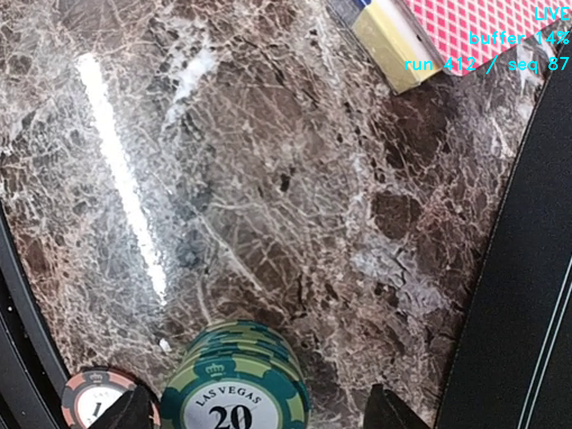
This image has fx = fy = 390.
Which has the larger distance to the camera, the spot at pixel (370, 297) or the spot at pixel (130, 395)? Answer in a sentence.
It's the spot at pixel (370, 297).
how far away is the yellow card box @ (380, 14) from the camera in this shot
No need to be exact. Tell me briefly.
Roughly 10 centimeters from the viewpoint.
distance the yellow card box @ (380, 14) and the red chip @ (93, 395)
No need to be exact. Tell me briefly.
Just about 16 centimeters.
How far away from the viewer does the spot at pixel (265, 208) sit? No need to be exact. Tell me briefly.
Maybe 12 centimeters.
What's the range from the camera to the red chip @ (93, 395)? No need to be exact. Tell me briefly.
Approximately 12 centimeters.
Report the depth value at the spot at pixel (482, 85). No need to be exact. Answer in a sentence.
Its depth is about 12 centimeters.
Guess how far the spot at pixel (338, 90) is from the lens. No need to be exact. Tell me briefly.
Maybe 12 centimeters.
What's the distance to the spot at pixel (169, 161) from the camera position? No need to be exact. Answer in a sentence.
It's roughly 12 centimeters from the lens.
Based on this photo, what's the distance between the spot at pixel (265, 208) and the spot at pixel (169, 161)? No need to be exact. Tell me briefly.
Around 3 centimeters, point to point.
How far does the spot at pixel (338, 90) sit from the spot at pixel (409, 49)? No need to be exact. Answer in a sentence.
I get 3 centimeters.
